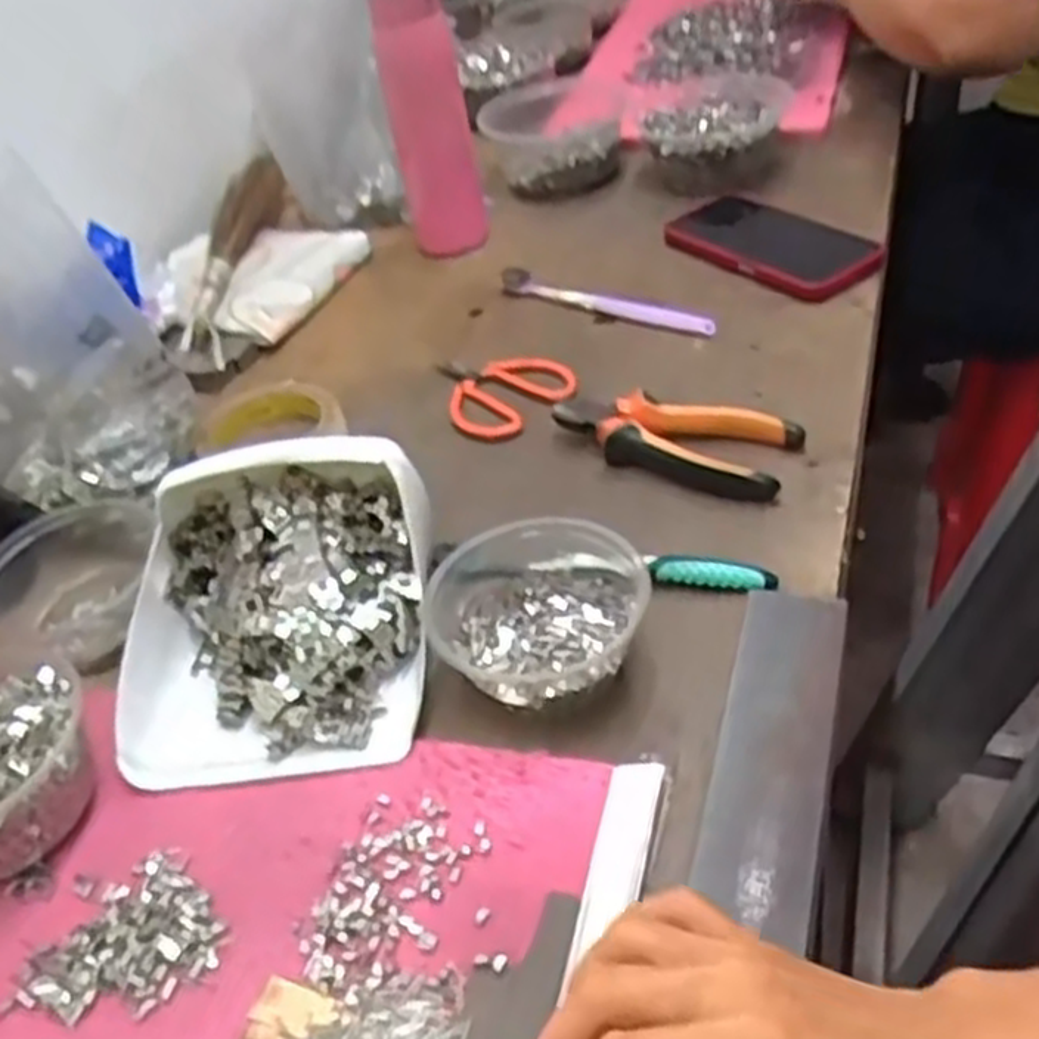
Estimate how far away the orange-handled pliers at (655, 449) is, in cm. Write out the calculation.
Opposite edges: (556, 421), (775, 477)
True span across the line of sight ≈ 13.7 cm
Span in pixels = √((775 - 556)² + (477 - 421)²) = 226 px
Focal length ≈ 1080 px
Distance = focal length × true span / span in pixels = 1080 × 13.7 / 226 = 65.5 cm
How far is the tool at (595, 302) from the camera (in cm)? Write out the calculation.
Opposite edges: (500, 277), (716, 328)
True span across the line of sight ≈ 16.4 cm
Span in pixels = √((716 - 500)² + (328 - 277)²) = 222 px
Distance = focal length × true span / span in pixels = 1080 × 16.4 / 222 = 79.8 cm
